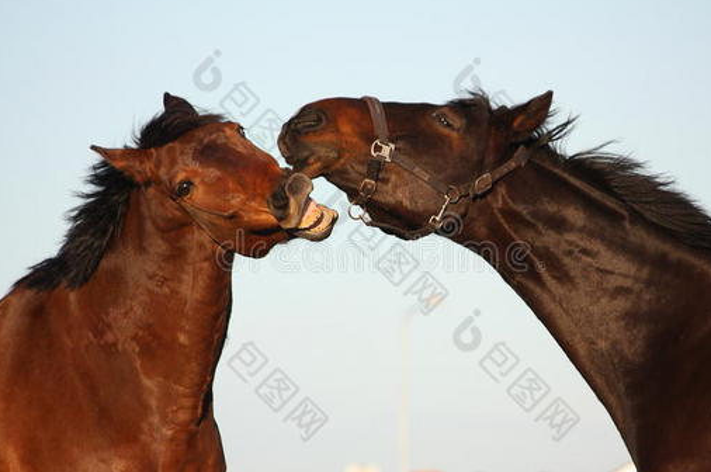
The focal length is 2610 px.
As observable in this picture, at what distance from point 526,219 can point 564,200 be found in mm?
208

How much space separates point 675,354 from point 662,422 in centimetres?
41

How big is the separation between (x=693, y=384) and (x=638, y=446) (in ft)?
1.31

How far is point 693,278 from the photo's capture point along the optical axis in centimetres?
1226

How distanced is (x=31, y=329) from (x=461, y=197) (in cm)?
233

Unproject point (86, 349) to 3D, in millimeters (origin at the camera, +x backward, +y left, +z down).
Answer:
(-13083, 1345, 566)

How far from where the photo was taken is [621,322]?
487 inches

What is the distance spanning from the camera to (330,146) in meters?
12.9

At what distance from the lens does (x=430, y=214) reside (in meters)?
12.9

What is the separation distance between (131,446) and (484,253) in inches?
78.6

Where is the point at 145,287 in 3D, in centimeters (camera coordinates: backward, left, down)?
(-1313, 105, 26)

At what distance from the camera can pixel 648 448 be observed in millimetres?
11736

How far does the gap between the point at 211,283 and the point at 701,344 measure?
2.54m

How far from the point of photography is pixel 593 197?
12.7 metres

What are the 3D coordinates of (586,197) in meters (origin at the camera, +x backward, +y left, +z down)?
(-12.72, -1.13, -0.19)

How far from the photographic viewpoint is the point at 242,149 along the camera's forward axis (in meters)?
13.3

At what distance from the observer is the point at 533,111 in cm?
1273

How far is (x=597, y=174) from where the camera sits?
12865 mm
